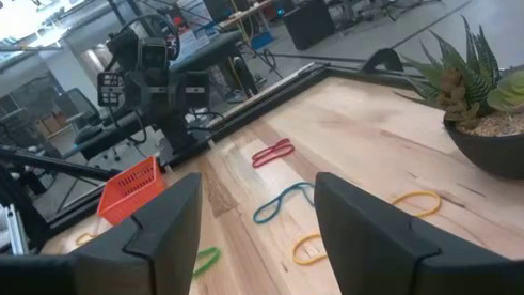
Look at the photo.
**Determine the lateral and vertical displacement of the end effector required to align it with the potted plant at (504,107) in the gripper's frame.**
Right 209 millimetres, down 26 millimetres

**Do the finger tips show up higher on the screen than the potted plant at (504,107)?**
No

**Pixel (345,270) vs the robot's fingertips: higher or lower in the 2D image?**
Lower

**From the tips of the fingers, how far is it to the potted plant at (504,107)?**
About 268 millimetres

